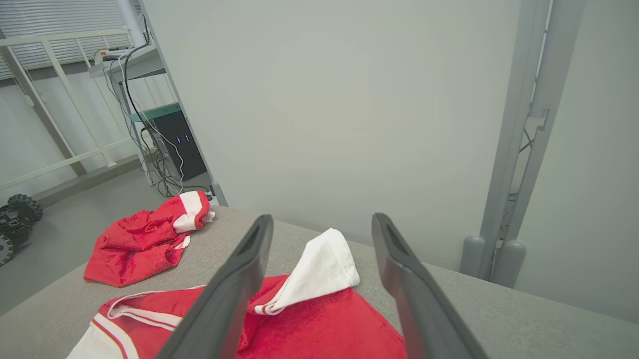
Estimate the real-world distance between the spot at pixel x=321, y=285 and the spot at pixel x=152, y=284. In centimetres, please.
25.6 centimetres
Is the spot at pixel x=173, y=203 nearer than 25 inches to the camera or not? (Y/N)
Y
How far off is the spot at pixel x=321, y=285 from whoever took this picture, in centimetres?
25.9 centimetres
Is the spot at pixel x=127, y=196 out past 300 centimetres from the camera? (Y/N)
N
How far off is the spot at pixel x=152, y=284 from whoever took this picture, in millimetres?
345 millimetres
